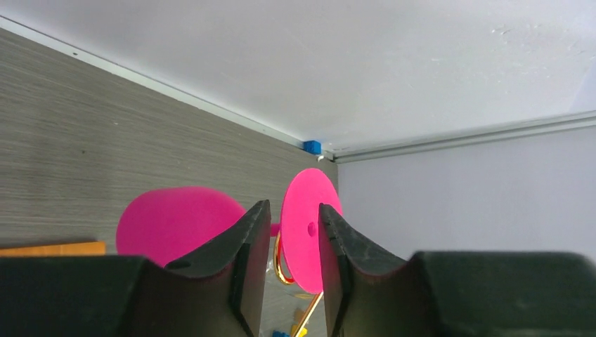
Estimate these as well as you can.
Question: When you look at this photo, can you tell me which of the two, point (553, 109) or point (483, 90), is positioned farther away from the camera that took it?
(1) point (483, 90)
(2) point (553, 109)
Answer: 2

Question: Point (301, 255) is it farther from camera than point (441, 15)?
(1) Yes
(2) No
Answer: 2

Question: Estimate how far from the lens point (558, 246) is.
(1) 670 millimetres
(2) 383 millimetres
Answer: 1

Question: Does the camera see point (464, 94) from a shorter distance than point (140, 73)?
(1) No
(2) Yes
Answer: 1

Question: What's the straight distance from point (464, 94) over to point (553, 109)?
(1) 476 millimetres
(2) 884 millimetres
(3) 256 millimetres
Answer: 3

